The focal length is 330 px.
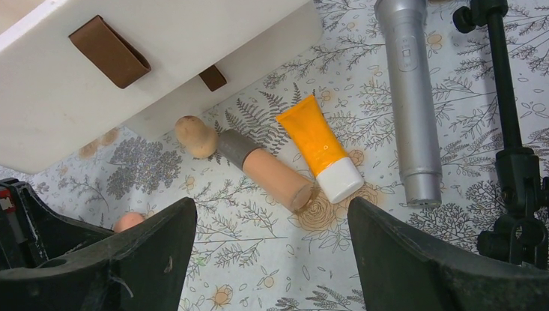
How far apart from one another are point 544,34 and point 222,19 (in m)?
0.28

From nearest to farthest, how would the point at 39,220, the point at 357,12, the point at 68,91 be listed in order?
the point at 68,91
the point at 39,220
the point at 357,12

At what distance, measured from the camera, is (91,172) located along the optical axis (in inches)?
17.62

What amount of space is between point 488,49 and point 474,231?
168mm

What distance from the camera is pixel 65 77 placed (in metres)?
0.18

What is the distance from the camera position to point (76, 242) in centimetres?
31.8

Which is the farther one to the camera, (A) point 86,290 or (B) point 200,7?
(B) point 200,7

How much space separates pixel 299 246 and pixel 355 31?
243 millimetres

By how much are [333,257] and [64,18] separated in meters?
0.24

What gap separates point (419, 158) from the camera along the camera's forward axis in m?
0.25

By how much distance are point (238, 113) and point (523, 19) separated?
11.44 inches

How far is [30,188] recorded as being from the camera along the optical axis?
286 mm

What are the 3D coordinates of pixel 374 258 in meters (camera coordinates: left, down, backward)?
(-0.035, 0.036, -0.111)

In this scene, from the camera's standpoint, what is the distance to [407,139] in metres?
0.26

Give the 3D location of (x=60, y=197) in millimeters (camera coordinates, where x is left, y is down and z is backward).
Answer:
(304, 60, -452)

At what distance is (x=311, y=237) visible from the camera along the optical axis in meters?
0.28

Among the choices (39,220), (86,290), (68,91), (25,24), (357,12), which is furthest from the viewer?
(357,12)

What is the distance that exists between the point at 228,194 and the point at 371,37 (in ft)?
0.75

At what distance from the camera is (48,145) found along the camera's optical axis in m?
0.21

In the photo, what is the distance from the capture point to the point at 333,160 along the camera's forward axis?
28.3 cm

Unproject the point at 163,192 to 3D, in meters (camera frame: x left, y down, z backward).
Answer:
(0.129, 0.044, -0.376)

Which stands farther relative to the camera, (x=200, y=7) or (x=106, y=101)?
(x=106, y=101)
